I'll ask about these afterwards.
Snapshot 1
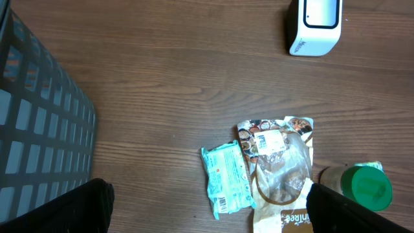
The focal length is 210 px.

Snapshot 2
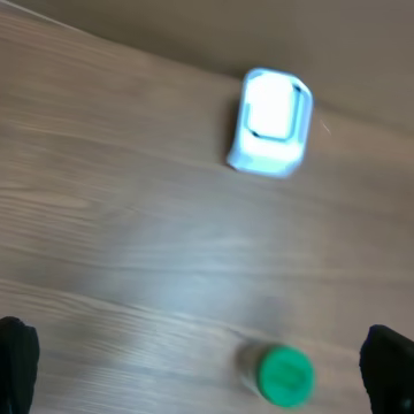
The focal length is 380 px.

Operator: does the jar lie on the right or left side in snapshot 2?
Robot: Right
